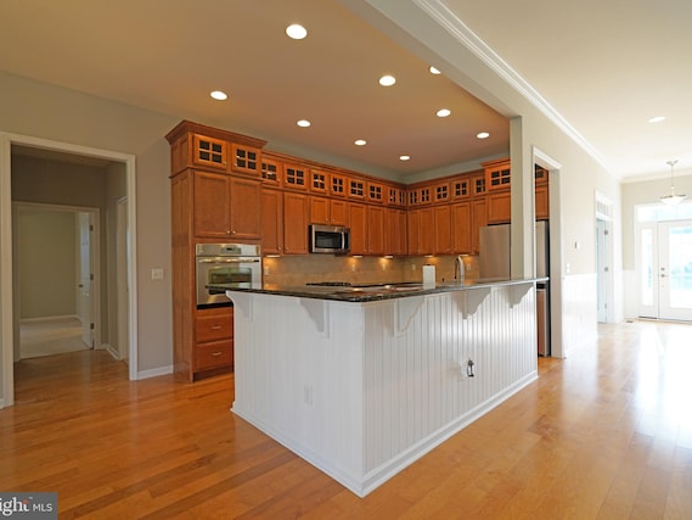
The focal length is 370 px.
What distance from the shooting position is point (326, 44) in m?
2.90

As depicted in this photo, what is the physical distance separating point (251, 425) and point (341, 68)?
3072 millimetres

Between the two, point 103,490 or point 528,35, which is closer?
point 103,490

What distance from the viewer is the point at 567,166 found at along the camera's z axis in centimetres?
484

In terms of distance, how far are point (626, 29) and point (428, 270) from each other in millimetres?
2368

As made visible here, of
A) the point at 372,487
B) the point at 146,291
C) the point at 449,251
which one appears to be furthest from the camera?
the point at 449,251

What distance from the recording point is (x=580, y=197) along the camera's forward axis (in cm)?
532

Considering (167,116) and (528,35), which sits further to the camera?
(167,116)

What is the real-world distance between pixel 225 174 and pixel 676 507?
4458 millimetres

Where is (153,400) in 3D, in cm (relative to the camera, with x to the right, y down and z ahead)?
(-176, 129, 346)

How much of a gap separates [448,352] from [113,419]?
270cm

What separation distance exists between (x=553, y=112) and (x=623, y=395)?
314 cm

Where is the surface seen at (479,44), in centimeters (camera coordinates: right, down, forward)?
(107, -171, 286)

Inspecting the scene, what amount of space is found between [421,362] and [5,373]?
144 inches

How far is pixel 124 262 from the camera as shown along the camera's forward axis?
5058 millimetres

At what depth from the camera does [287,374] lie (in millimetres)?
2502

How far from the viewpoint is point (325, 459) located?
2.18 meters

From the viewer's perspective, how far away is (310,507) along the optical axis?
183 centimetres

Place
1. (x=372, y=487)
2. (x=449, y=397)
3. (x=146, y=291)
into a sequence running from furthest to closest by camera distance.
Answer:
(x=146, y=291) → (x=449, y=397) → (x=372, y=487)

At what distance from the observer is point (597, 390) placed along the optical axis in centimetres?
338

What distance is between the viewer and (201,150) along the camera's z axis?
4012 millimetres

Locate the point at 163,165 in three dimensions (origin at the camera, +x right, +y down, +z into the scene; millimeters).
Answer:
(-2106, -1101, 4345)

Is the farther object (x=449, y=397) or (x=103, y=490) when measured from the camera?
(x=449, y=397)
